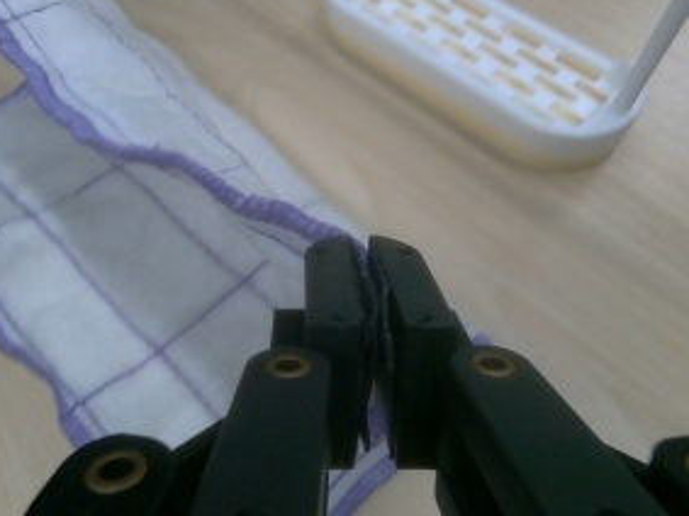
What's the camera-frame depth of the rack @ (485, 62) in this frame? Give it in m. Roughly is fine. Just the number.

0.26

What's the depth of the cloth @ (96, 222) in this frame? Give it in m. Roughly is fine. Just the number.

0.23

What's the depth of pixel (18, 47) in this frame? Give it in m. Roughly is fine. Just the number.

0.17

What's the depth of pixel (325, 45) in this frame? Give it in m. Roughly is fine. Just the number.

0.28

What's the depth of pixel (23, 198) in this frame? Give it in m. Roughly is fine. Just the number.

0.24

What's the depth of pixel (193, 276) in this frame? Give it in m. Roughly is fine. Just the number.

0.22

